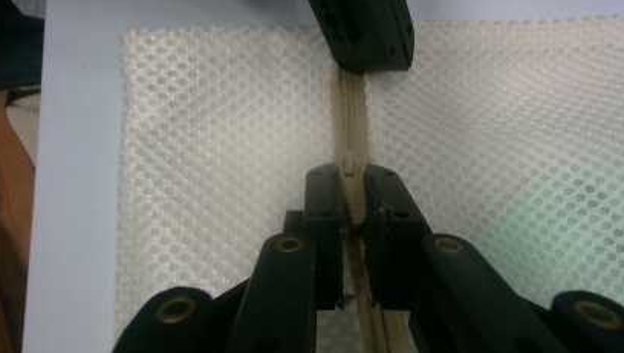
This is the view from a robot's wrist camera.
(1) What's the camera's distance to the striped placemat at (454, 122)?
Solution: Not found.
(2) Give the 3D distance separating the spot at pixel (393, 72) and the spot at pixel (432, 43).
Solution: 2.2 cm.
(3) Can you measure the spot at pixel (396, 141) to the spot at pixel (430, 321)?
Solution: 7.2 cm.
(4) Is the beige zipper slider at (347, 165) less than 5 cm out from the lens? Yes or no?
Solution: No.
